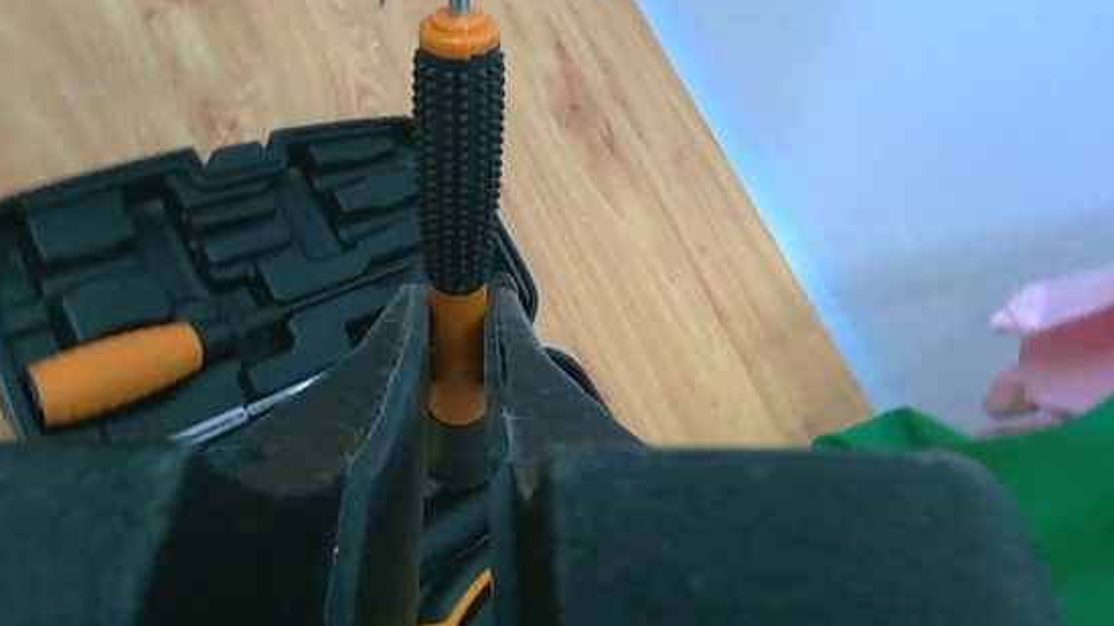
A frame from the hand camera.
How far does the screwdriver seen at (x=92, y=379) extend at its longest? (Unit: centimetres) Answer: 10.4
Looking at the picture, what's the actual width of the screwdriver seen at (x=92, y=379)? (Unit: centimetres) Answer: 2.5
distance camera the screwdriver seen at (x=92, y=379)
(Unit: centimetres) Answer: 29.7
